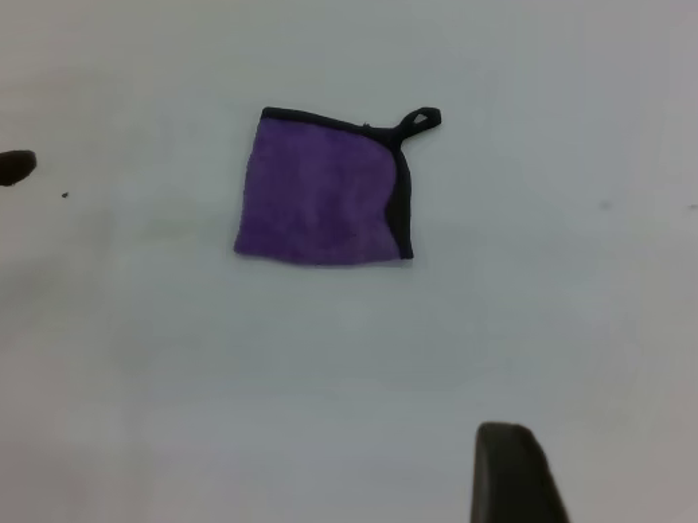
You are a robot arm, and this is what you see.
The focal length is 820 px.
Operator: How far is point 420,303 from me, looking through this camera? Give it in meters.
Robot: 0.528 meters
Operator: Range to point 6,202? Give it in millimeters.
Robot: 558 millimeters
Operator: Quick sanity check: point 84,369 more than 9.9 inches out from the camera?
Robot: Yes
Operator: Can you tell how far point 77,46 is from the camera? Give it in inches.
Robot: 24.8 inches
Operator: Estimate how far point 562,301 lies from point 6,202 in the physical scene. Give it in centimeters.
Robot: 37.9 centimeters
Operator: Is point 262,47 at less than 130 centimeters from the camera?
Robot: Yes
